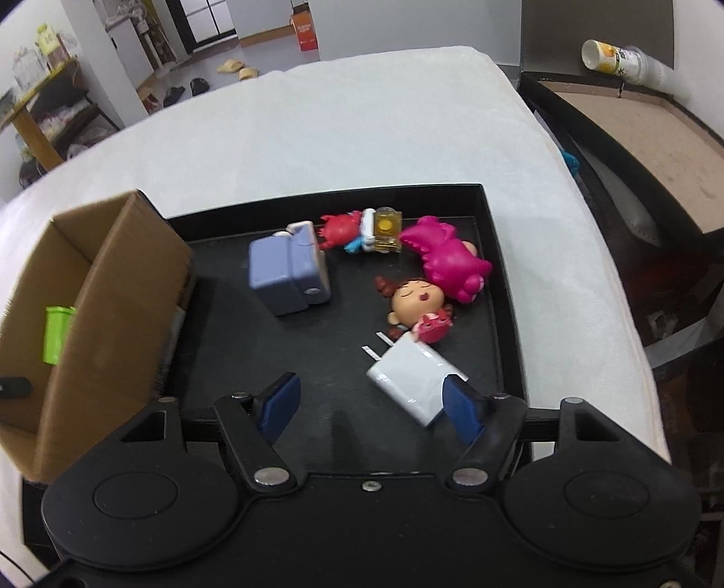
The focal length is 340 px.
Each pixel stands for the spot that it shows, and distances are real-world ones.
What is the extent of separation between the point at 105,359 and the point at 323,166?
26.6cm

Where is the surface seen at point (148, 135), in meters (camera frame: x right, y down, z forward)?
(-0.418, -0.306, 0.472)

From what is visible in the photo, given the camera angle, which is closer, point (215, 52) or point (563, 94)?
point (563, 94)

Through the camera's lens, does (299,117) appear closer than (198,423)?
No

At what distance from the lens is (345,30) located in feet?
3.765

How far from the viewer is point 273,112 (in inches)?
16.03

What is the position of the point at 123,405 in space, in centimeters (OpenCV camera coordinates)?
(-16.0, 6.9, 16.6)

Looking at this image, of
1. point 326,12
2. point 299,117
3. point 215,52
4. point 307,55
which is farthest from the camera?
point 215,52

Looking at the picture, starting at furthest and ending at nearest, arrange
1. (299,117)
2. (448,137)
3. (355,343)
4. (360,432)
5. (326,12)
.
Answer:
(326,12) → (299,117) → (448,137) → (355,343) → (360,432)

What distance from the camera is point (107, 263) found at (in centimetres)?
15.8

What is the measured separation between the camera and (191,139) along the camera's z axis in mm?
417

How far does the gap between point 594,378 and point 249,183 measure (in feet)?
1.191

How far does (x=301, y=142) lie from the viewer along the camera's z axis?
355 mm

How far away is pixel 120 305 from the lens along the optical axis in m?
0.169

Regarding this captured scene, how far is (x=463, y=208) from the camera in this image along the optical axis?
10.06 inches

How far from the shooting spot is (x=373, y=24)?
111.5cm

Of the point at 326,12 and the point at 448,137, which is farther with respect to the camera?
the point at 326,12

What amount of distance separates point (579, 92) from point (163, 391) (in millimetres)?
681

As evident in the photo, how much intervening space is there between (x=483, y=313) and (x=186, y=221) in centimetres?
26.5

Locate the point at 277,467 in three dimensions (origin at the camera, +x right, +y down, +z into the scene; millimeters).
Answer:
(-19, 34, 59)

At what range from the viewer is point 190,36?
85.13 inches

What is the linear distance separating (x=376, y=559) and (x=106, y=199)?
0.289 m

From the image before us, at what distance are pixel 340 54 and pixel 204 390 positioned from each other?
157.8 cm
